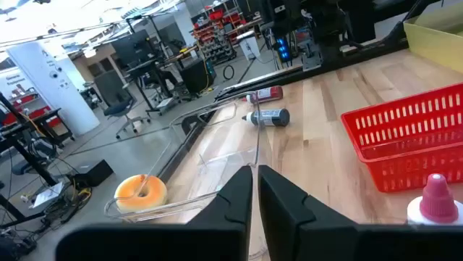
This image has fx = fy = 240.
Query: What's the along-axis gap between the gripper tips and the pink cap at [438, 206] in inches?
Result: 0.4 inches
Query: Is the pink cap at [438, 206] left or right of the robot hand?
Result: right
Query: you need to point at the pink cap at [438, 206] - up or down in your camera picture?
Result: down
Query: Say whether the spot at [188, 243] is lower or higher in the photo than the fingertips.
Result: lower
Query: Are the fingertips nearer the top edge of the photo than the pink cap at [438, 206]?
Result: yes
